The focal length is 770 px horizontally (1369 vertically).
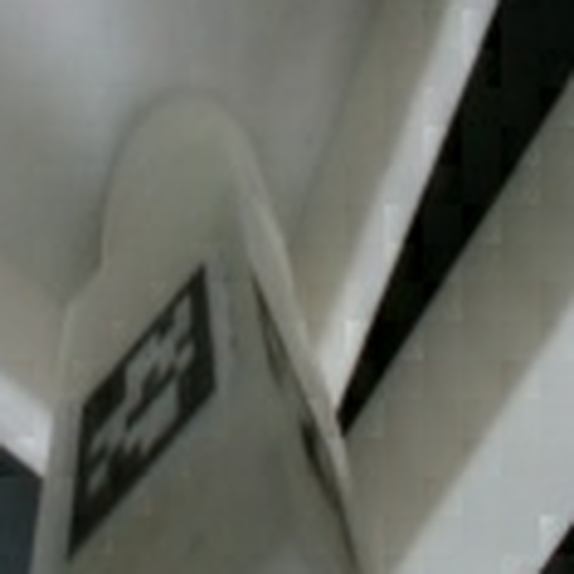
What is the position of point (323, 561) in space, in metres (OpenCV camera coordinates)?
(0.003, 0.013, 0.068)

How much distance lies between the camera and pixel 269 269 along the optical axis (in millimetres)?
109

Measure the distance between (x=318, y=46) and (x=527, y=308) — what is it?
47mm

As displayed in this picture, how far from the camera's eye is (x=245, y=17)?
0.15m

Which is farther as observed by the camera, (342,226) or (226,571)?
(342,226)

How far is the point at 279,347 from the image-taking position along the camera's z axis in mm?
91

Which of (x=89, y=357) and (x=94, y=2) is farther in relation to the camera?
(x=94, y=2)

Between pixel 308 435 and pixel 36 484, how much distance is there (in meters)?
0.09

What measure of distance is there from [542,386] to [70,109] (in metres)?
0.09

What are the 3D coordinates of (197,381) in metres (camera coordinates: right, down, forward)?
(-0.010, 0.006, 0.084)

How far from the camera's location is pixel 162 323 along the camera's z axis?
9.8 centimetres

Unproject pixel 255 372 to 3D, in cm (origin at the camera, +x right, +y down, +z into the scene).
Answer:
(-0.3, 0.5, 7.8)

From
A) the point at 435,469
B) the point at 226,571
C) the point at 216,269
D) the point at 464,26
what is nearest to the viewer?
the point at 226,571

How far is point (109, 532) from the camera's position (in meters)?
0.08

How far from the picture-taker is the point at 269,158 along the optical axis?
152mm

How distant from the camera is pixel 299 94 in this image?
0.15 meters

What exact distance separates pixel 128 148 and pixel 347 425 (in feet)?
0.20

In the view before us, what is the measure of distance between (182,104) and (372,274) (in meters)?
0.04

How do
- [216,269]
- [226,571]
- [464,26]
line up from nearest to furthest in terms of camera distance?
1. [226,571]
2. [216,269]
3. [464,26]

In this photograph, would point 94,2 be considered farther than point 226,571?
Yes

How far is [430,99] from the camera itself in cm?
12.9

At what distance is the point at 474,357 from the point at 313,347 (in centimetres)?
3.6

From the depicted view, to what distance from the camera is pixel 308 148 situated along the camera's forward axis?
0.504ft
